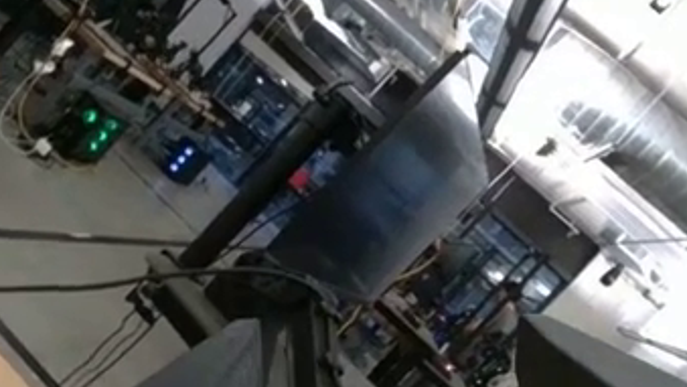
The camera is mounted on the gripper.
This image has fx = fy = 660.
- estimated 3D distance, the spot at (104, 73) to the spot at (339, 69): 1.78 m
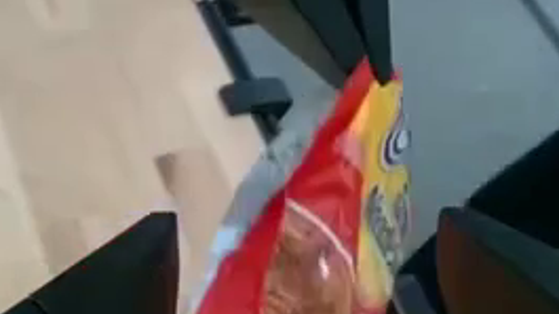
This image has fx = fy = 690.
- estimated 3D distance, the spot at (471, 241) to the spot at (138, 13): 0.50 m
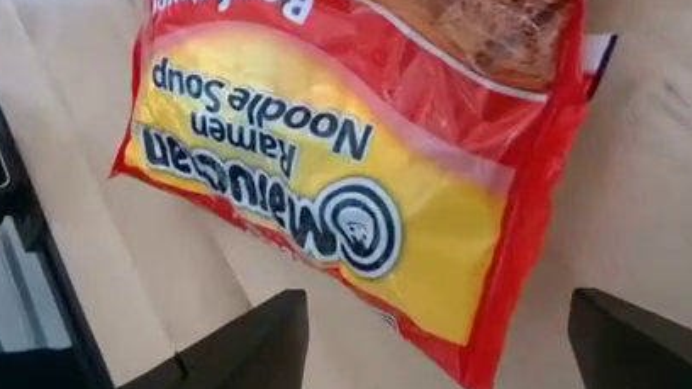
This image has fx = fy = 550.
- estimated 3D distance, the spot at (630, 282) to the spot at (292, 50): 0.10 m
